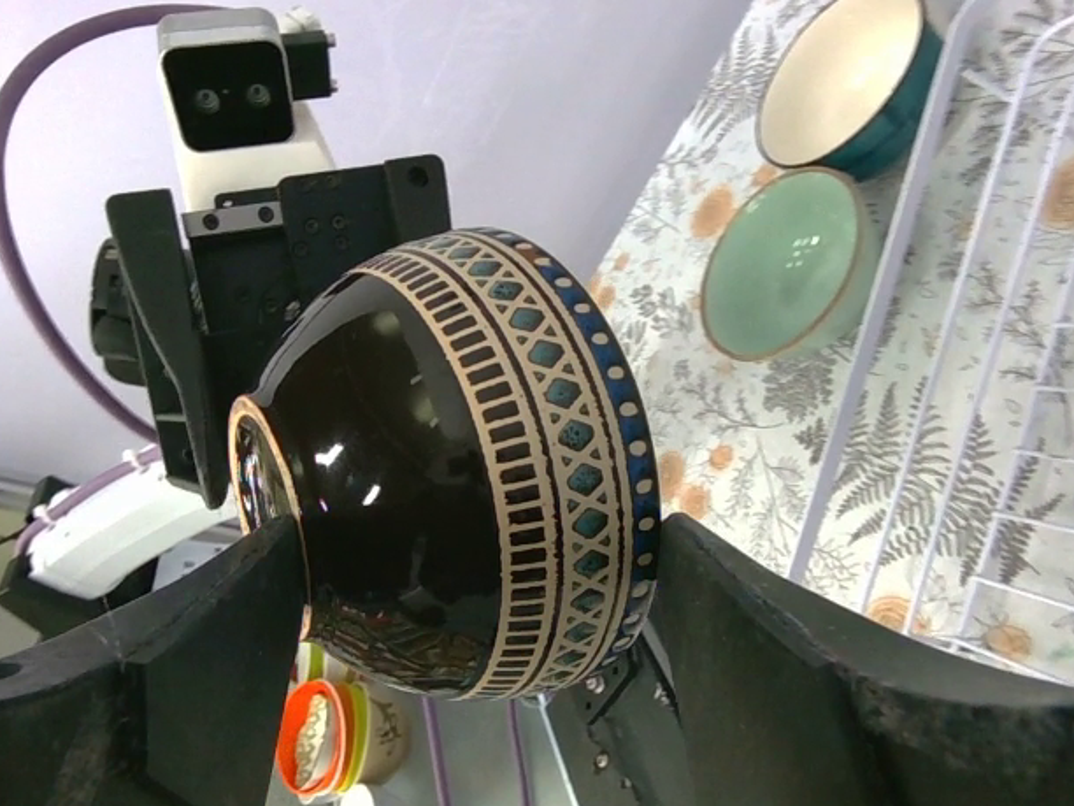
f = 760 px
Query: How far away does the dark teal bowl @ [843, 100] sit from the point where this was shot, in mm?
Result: 472 millimetres
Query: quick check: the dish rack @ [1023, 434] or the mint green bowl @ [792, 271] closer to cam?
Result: the dish rack
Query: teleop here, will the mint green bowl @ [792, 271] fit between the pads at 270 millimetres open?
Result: yes
